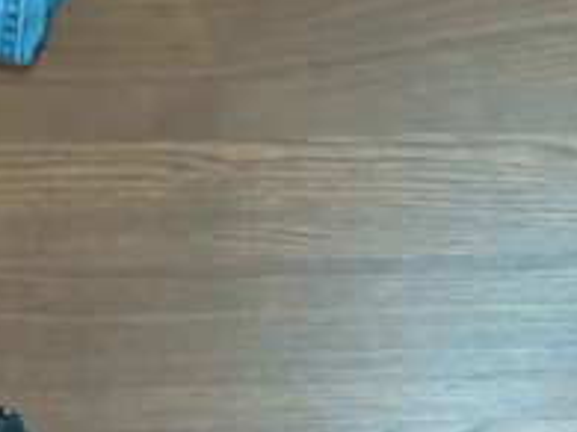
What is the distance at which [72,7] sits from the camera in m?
0.594

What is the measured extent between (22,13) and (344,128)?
0.185m

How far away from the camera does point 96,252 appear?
547 millimetres

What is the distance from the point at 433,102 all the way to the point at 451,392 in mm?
167

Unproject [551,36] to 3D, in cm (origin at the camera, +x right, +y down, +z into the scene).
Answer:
(16.1, -10.9, 56.8)

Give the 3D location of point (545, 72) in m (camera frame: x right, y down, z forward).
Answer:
(0.155, -0.086, 0.561)

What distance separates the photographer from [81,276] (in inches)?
21.43

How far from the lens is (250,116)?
1.855ft

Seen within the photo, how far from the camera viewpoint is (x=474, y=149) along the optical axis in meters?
0.550

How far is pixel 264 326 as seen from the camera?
52.9 centimetres

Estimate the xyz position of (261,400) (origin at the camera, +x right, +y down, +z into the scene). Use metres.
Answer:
(-0.010, 0.094, 0.518)

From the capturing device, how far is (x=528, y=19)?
22.57 inches

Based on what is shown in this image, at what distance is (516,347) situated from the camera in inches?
20.26

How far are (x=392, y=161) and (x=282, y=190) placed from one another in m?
0.063

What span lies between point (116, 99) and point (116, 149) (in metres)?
0.030

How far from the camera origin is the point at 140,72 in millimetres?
578
